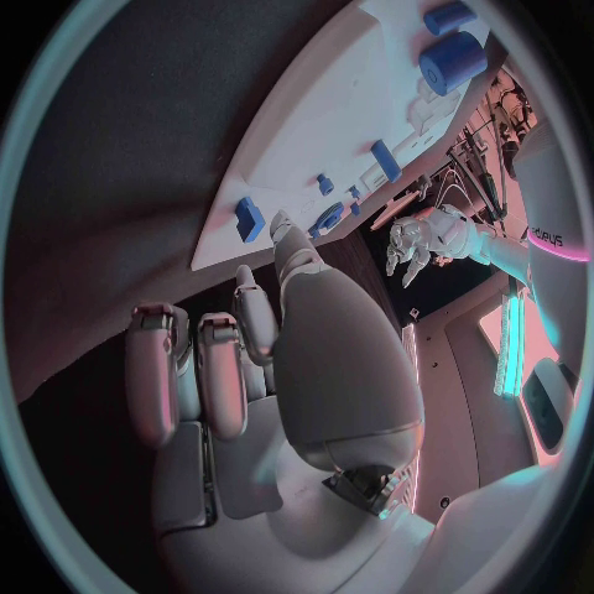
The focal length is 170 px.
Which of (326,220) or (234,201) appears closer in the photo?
(234,201)

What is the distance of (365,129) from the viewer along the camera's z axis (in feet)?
0.339

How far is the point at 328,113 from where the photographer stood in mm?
75

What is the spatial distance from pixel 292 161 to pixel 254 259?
197 mm

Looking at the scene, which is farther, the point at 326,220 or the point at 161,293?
the point at 326,220

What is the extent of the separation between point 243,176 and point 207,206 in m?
0.039

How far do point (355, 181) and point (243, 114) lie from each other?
0.220m

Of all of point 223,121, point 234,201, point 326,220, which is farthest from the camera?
point 326,220

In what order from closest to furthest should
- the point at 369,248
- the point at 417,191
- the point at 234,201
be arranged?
1. the point at 234,201
2. the point at 417,191
3. the point at 369,248

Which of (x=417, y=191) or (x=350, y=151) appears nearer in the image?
(x=350, y=151)

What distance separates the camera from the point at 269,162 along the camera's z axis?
0.295 ft

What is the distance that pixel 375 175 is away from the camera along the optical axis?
229 mm

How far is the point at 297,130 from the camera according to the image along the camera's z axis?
0.254ft

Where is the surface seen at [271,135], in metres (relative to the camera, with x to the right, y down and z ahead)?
(-0.011, -0.071, 0.075)

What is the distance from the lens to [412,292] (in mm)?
2415

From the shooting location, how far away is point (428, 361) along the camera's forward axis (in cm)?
165.9

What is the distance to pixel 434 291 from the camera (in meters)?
2.236

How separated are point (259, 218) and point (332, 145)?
0.074m

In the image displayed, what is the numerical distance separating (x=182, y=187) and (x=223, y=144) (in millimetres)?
33

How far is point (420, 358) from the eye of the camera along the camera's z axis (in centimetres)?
181.5

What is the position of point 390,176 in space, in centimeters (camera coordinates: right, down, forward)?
(9.7, -9.6, 13.1)

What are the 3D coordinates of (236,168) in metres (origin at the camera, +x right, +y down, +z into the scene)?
(-0.037, -0.068, 0.095)

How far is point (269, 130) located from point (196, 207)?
0.069m
